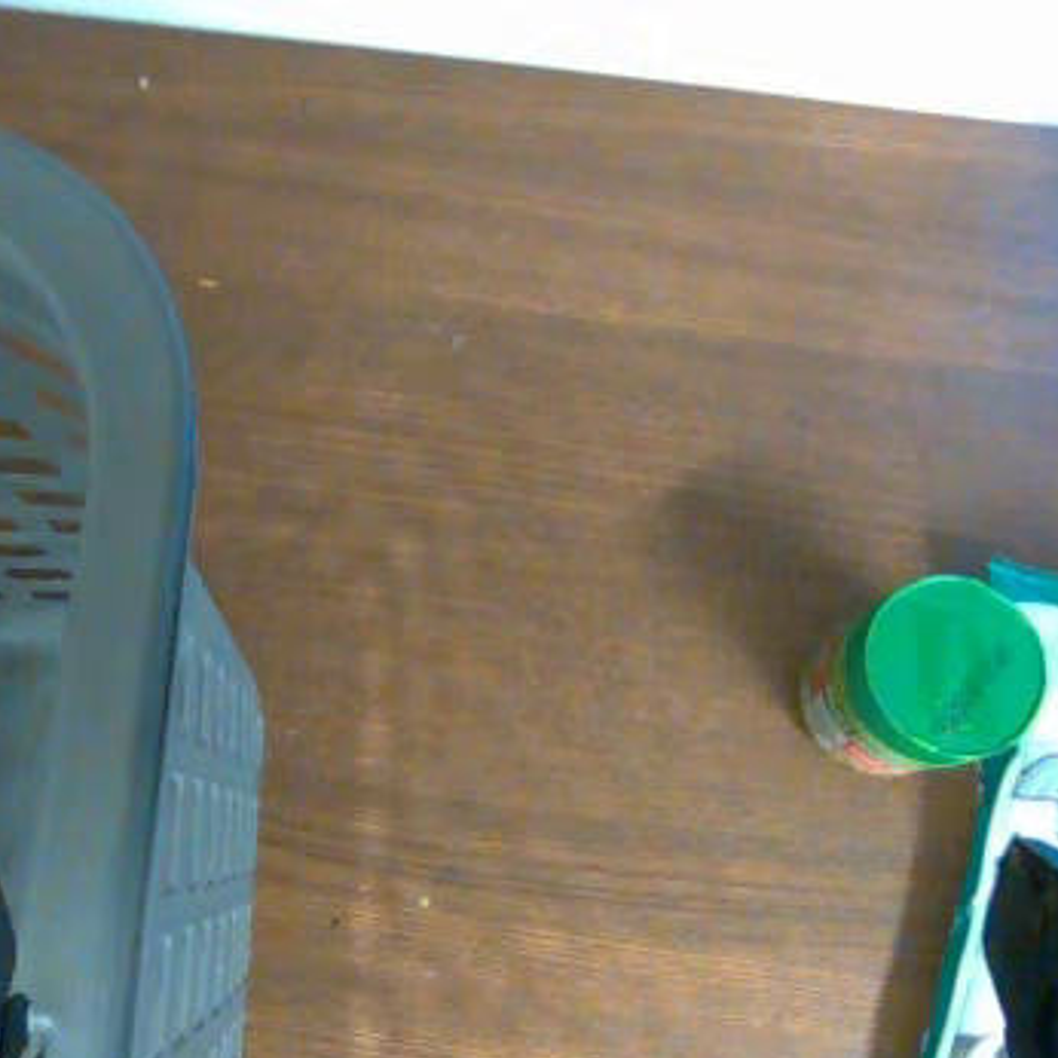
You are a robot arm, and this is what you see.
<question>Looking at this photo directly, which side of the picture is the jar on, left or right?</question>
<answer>right</answer>
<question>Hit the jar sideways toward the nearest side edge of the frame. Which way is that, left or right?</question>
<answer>right</answer>
